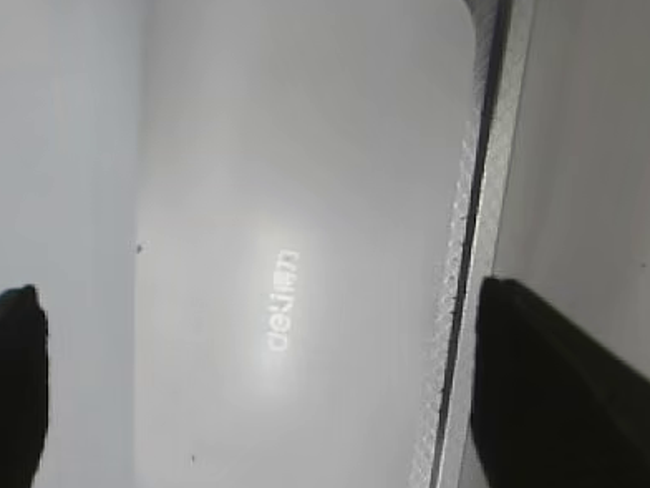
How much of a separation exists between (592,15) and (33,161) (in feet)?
0.441

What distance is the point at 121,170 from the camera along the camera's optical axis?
7.69 inches

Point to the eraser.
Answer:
(302,243)

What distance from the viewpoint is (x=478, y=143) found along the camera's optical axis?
0.189 meters

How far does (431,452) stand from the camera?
0.724 ft

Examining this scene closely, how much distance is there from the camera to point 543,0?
17.9 cm

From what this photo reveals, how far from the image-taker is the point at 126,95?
0.187 metres

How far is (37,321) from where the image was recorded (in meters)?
0.113

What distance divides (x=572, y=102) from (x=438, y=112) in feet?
0.151

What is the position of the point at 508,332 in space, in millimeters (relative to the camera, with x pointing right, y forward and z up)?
(23, 108, -11)

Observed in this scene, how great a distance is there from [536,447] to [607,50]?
0.111m

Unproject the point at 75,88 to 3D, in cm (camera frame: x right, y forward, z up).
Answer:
(-5.9, 18.7, 3.7)

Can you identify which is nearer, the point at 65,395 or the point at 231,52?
the point at 231,52

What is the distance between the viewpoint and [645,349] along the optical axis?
215 mm

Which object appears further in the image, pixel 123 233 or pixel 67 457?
pixel 67 457

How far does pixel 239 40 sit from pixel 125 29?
0.041 metres

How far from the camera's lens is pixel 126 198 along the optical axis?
0.651ft

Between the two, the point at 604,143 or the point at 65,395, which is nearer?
the point at 604,143
